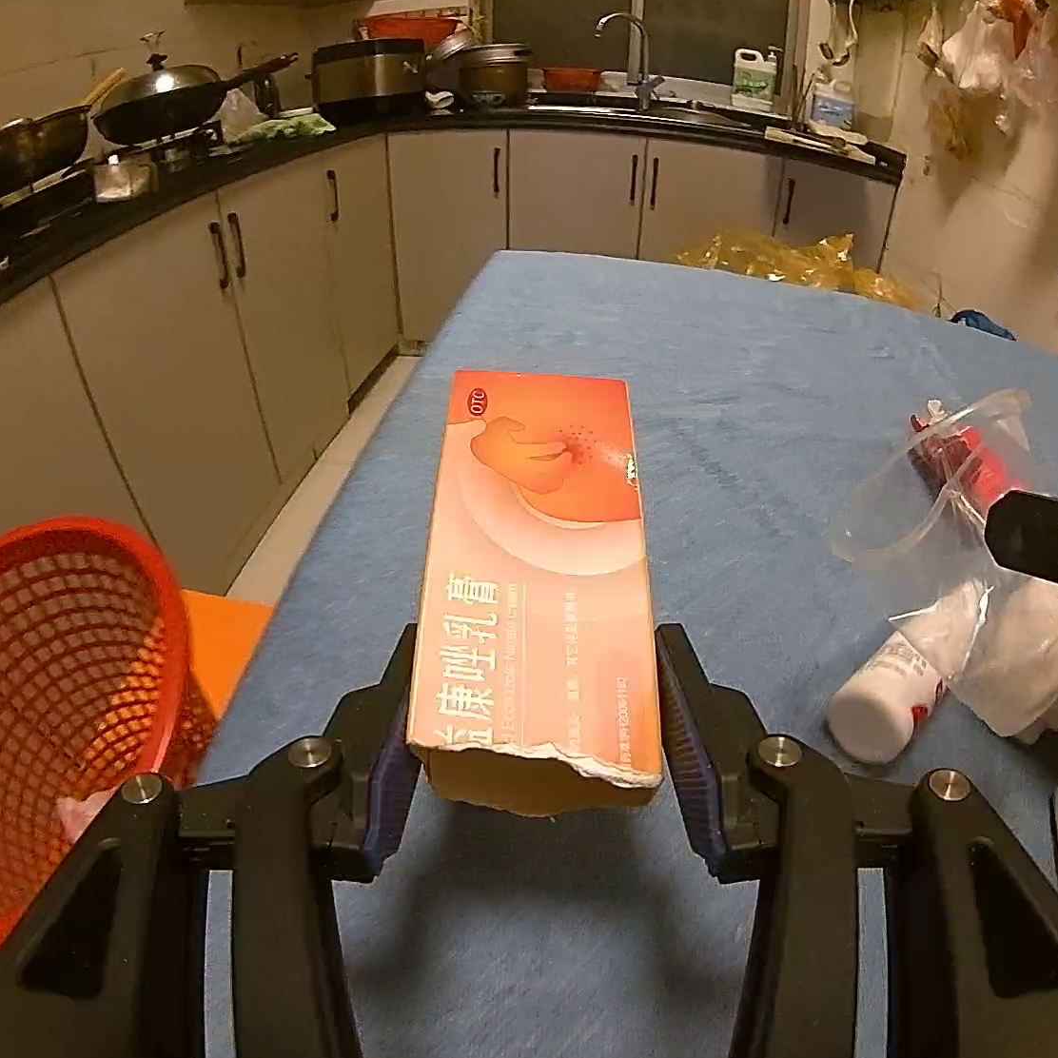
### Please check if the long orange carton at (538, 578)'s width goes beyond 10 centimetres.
nope

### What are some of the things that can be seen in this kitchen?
Cabinets, pans, a sink, a basket, a carton, a bottle and plastic bags

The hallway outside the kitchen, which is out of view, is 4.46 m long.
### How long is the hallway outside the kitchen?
The hallway outside the kitchen is 4.46 m long.

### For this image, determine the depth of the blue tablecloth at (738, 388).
32.6 centimetres

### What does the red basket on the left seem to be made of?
Plastic

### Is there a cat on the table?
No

